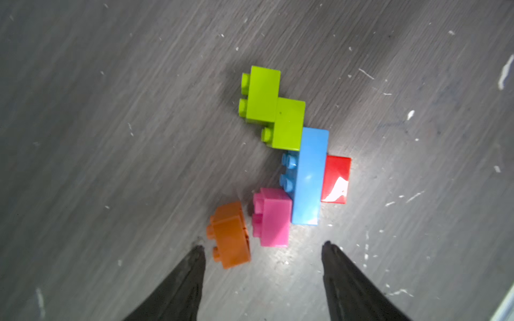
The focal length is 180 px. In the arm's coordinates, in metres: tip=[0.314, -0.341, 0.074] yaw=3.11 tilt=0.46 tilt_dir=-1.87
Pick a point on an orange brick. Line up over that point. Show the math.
Orange brick: pixel (229, 234)
Where the gripper would land: (255, 234)
Offset right in the picture ≈ -0.017 m
Offset up in the picture ≈ 0.002 m
Picture right, in the arm's axes = (cos(yaw), sin(yaw)) = (cos(3.11), sin(3.11)) = (-1.000, 0.032)
Picture up, in the arm's axes = (-sin(yaw), cos(yaw)) = (-0.032, -1.000)
Move = offset right × picture right + offset up × picture up = -0.017 × (-1.000, 0.032) + 0.002 × (-0.032, -1.000) = (0.017, -0.003) m
Target = tip + move = (0.314, -0.341) + (0.017, -0.003) = (0.331, -0.344) m
Distance to move = √(0.017² + (-0.003)²) = 0.017 m
Lined up before moving (within 0.02 m)? 0.017 < 0.02, so yes
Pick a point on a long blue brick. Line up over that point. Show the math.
Long blue brick: pixel (308, 178)
Where the gripper would land: (255, 234)
Offset right in the picture ≈ 0.036 m
Offset up in the picture ≈ 0.036 m
Picture right, in the arm's axes = (cos(yaw), sin(yaw)) = (cos(3.11), sin(3.11)) = (-1.000, 0.032)
Picture up, in the arm's axes = (-sin(yaw), cos(yaw)) = (-0.032, -1.000)
Move = offset right × picture right + offset up × picture up = 0.036 × (-1.000, 0.032) + 0.036 × (-0.032, -1.000) = (-0.037, -0.035) m
Target = tip + move = (0.314, -0.341) + (-0.037, -0.035) = (0.277, -0.376) m
Distance to move = √((-0.037)² + (-0.035)²) = 0.051 m
Lined up before moving (within 0.02 m)? 0.051 ≥ 0.02, so no
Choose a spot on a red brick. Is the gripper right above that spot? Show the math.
Red brick: pixel (336, 179)
Where the gripper would land: (255, 234)
Offset right in the picture ≈ 0.058 m
Offset up in the picture ≈ 0.034 m
Picture right, in the arm's axes = (cos(yaw), sin(yaw)) = (cos(3.11), sin(3.11)) = (-1.000, 0.032)
Picture up, in the arm's axes = (-sin(yaw), cos(yaw)) = (-0.032, -1.000)
Move = offset right × picture right + offset up × picture up = 0.058 × (-1.000, 0.032) + 0.034 × (-0.032, -1.000) = (-0.059, -0.032) m
Target = tip + move = (0.314, -0.341) + (-0.059, -0.032) = (0.255, -0.373) m
Distance to move = √((-0.059)² + (-0.032)²) = 0.067 m
Lined up (within 0.02 m)? 0.067 ≥ 0.02, so no
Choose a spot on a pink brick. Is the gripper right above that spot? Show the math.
Pink brick: pixel (273, 217)
Where the gripper would land: (255, 234)
Offset right in the picture ≈ 0.013 m
Offset up in the picture ≈ 0.011 m
Picture right, in the arm's axes = (cos(yaw), sin(yaw)) = (cos(3.11), sin(3.11)) = (-1.000, 0.032)
Picture up, in the arm's axes = (-sin(yaw), cos(yaw)) = (-0.032, -1.000)
Move = offset right × picture right + offset up × picture up = 0.013 × (-1.000, 0.032) + 0.011 × (-0.032, -1.000) = (-0.013, -0.011) m
Target = tip + move = (0.314, -0.341) + (-0.013, -0.011) = (0.301, -0.352) m
Distance to move = √((-0.013)² + (-0.011)²) = 0.017 m
Lined up (within 0.02 m)? 0.017 < 0.02, so yes
